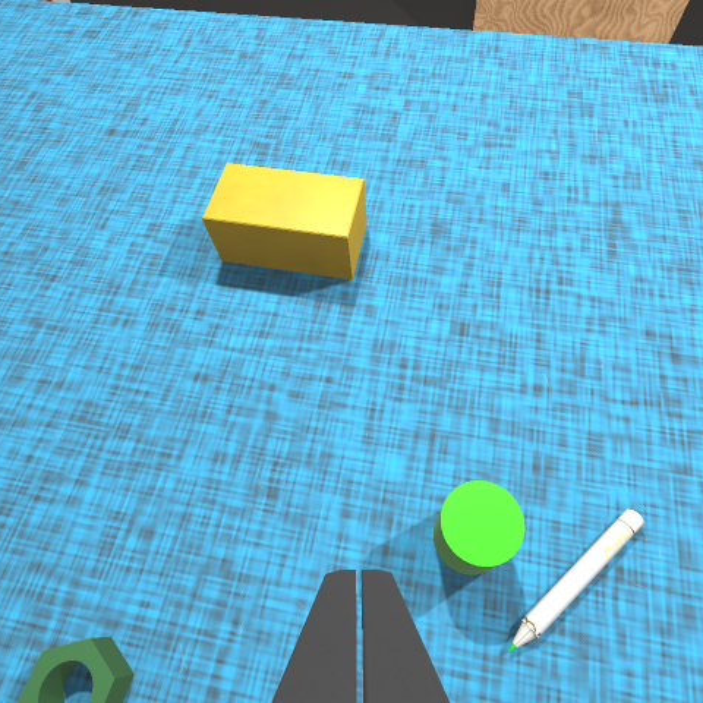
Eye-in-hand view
Q: Is the tool tip left of the box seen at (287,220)? Answer yes or no.
A: no
Q: Relative to my fingertips, how far to the side is the nut?
A: Should be 138 mm to the left.
Q: Is the tool tip closer to the pen or the cylinder?
A: Looks like the cylinder.
Q: Tell me the distance between the camera and the nut.
A: 241 mm, roughly.
Q: what sideways move puts the gripper in line with point (157,675)?
A: That's 98 mm to the left.
Q: Ignoring left-right and up-down, how far ahead of the fingers along the tool axis is the box?
A: Close to 258 mm.
Q: Along the gripper's pointing direction, how far is the fingertip plane from point (549,355)?
A: Approx. 235 mm.
